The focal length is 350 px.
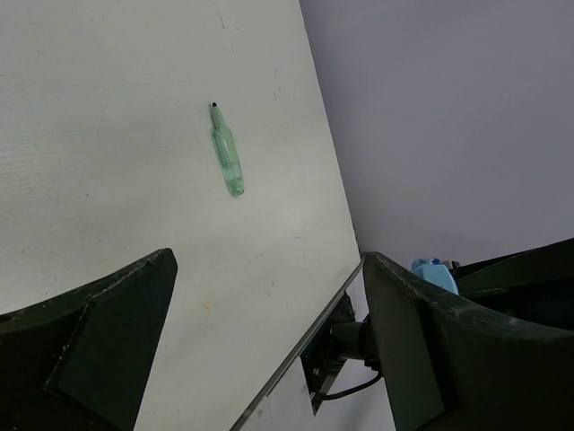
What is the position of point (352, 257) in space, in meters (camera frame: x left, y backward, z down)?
(-0.156, -0.757, 0.082)

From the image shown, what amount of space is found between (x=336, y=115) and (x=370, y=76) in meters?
0.10

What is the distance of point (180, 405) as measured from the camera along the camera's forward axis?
345 millimetres

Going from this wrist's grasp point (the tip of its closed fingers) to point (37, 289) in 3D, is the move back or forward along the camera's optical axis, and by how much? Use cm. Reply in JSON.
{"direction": "forward", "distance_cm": 10.4}

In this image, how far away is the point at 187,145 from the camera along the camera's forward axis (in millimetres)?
393

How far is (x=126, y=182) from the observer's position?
0.32 meters

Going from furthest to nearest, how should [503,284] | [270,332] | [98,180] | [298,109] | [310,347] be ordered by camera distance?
1. [298,109]
2. [310,347]
3. [270,332]
4. [98,180]
5. [503,284]

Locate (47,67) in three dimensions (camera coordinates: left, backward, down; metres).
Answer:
(0.185, -0.276, -0.120)

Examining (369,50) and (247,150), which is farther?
(369,50)

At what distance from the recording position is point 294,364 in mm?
517

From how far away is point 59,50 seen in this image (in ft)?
0.94

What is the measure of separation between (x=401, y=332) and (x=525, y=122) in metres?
0.68

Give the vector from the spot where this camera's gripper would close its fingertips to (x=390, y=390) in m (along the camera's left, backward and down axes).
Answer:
(-0.042, 0.035, 0.039)

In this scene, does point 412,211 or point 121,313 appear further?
point 412,211

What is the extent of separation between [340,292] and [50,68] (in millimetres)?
567

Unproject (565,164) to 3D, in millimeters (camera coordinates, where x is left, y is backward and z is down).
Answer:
(-497, -607, -94)

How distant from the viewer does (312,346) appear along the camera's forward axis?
56.2 centimetres

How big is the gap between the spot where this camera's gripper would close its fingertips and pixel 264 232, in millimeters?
347

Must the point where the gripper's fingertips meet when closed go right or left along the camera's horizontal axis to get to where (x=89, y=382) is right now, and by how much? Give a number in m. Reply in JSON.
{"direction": "left", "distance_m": 0.042}

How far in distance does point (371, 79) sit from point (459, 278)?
60.1cm

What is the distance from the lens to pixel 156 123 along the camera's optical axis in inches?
14.17

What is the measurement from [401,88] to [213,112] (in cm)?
43.8

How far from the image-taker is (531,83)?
0.60 m

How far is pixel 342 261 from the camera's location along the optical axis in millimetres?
708

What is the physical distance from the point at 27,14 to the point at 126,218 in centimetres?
17.3

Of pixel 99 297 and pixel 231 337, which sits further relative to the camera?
pixel 231 337

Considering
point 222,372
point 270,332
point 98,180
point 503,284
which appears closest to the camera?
point 503,284
